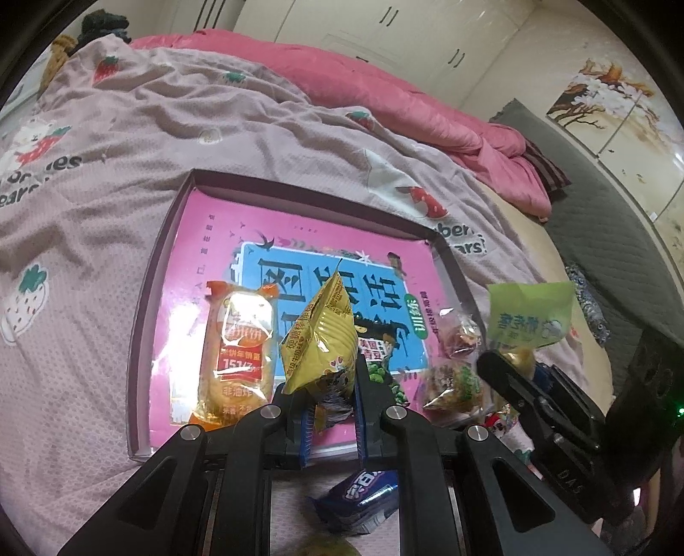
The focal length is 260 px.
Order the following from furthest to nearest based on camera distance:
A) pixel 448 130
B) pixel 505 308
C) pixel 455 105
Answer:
pixel 455 105 > pixel 448 130 > pixel 505 308

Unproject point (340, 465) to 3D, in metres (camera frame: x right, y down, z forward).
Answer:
(0.002, 0.115, 0.149)

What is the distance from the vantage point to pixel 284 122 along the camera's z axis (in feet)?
1.07

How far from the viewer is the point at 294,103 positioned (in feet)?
1.24

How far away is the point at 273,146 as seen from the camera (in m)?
0.29

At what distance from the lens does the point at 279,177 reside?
0.900 ft

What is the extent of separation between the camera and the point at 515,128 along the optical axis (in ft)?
4.38

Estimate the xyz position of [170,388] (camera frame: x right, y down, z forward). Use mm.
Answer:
(-99, 57, 127)

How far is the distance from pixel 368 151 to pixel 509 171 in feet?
3.40

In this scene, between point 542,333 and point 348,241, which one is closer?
point 542,333

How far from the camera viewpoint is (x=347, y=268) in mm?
247

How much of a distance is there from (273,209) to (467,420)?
26.0cm

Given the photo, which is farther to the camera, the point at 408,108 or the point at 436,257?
the point at 408,108

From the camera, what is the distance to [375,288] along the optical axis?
25.0cm

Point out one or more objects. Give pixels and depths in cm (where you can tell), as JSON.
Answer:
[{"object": "orange cracker pack", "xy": [240, 355], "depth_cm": 13.7}, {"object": "shallow box", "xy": [148, 308], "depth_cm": 13.0}, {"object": "blue cookie pack", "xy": [364, 503], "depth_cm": 10.5}, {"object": "pink bedspread", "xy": [107, 150]}, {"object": "yellow snack bag", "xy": [321, 342], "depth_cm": 8.1}]

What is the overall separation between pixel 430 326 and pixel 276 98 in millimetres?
461

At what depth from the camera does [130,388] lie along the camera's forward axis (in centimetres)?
9.5

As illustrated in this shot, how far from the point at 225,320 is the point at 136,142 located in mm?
247
